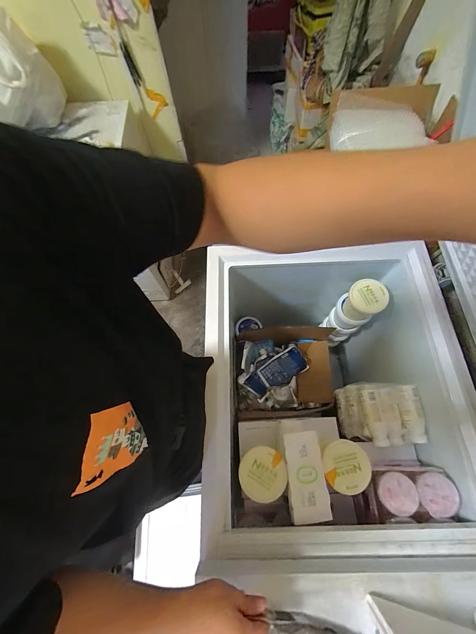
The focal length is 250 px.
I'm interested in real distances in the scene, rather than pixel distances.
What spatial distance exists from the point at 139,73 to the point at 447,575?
183.1 cm

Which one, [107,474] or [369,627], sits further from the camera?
[369,627]

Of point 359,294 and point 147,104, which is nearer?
point 359,294

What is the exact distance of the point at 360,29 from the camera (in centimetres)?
92.7

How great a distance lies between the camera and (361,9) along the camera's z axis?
872 mm

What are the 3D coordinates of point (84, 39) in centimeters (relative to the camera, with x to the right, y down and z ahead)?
(-58.6, -105.5, 95.4)

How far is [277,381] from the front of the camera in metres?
0.984

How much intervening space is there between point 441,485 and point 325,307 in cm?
69.2

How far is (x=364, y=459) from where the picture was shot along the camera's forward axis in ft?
2.020

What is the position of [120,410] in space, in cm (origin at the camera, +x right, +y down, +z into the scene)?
(-11.0, 8.7, 23.4)

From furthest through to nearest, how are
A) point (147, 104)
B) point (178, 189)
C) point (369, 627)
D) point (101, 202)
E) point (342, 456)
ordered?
point (147, 104) > point (342, 456) > point (369, 627) > point (178, 189) > point (101, 202)

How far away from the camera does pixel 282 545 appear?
51.6cm

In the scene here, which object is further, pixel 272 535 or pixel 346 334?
pixel 346 334

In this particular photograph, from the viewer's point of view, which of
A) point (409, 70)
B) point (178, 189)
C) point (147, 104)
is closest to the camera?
point (178, 189)

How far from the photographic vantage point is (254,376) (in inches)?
38.48

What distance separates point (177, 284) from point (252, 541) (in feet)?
4.373

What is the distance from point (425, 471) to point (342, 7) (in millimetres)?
1459

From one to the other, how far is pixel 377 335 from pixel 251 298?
0.642m

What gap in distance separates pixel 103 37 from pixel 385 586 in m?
1.795

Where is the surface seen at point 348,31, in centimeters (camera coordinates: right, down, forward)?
(39.2, -101.3, 88.7)

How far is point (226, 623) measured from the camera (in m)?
0.355

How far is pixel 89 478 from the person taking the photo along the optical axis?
0.202 m

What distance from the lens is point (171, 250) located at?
242mm
